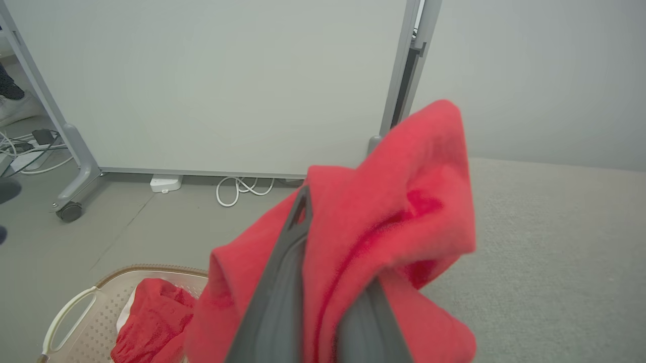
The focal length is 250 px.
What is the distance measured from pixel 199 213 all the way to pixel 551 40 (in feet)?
3.526

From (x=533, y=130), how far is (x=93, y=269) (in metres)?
1.295

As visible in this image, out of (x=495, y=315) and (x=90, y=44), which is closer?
(x=495, y=315)

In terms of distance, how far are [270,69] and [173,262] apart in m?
0.569

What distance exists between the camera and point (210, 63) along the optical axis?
622 mm

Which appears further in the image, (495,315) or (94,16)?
(94,16)

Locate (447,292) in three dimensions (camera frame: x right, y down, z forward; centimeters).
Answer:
(13.1, 11.7, 25.2)

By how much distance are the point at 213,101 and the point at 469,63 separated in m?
0.683

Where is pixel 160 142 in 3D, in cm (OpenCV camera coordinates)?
(-50.5, -11.7, 76.8)

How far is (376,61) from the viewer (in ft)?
2.029

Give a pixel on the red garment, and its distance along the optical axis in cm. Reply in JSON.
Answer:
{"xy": [151, 322], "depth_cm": 41.9}

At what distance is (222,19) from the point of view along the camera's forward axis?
562 millimetres

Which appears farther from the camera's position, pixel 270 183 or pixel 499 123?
pixel 270 183

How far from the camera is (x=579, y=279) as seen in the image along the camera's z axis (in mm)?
247

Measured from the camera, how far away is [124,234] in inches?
27.90

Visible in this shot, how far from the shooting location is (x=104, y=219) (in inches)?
29.50

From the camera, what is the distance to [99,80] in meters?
0.645

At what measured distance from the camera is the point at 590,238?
290mm
